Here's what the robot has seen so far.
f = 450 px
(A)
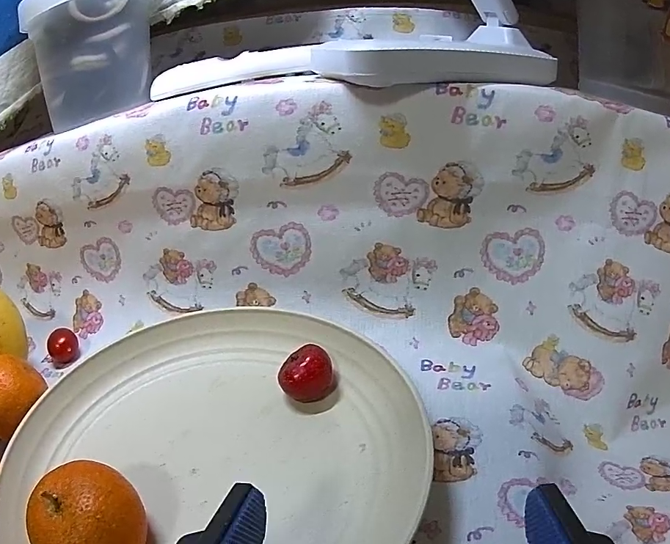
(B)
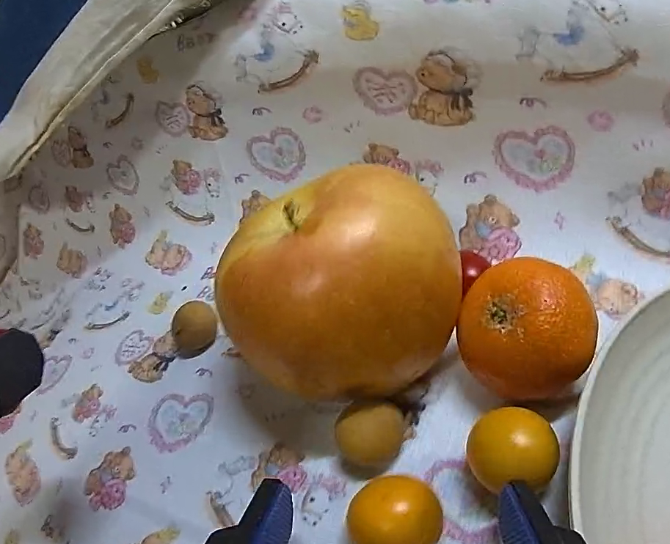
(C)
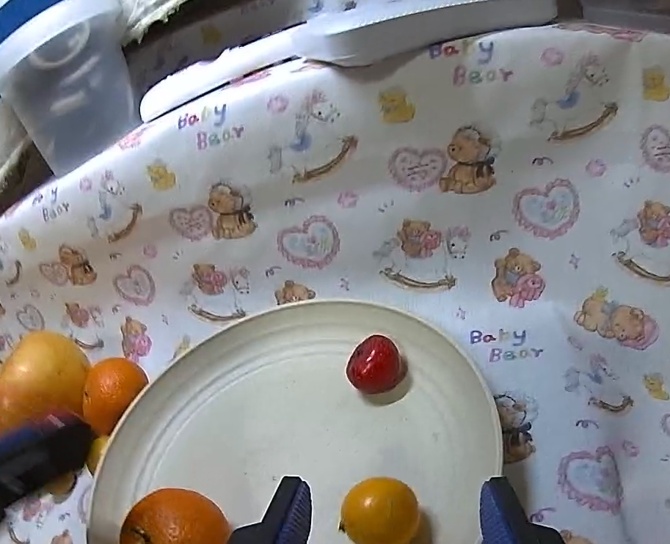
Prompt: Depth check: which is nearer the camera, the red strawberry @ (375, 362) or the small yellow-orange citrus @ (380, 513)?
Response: The small yellow-orange citrus

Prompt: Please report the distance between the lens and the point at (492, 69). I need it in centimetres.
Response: 18.9 centimetres

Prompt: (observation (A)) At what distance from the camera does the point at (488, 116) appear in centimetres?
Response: 21.3 centimetres

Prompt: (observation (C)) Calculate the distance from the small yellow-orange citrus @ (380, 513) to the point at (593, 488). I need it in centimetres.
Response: 8.6 centimetres

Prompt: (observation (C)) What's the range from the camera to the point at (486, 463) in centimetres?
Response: 14.2 centimetres

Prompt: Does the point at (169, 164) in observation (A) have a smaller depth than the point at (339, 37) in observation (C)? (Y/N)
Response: N

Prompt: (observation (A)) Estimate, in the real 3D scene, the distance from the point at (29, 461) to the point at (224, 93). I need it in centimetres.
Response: 21.0 centimetres

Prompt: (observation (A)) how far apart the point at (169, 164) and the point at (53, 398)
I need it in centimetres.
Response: 14.2 centimetres

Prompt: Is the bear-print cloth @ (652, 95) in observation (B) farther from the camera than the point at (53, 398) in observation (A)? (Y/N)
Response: N

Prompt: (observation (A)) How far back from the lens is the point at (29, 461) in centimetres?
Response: 16.4 centimetres

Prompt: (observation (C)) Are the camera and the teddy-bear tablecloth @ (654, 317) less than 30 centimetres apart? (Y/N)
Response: Y

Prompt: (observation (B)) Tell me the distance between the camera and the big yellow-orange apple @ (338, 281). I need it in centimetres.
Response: 12.4 centimetres

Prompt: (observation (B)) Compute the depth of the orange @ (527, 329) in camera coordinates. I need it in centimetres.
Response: 13.1 centimetres

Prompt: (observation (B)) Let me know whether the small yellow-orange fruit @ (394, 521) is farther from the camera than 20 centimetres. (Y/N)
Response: N

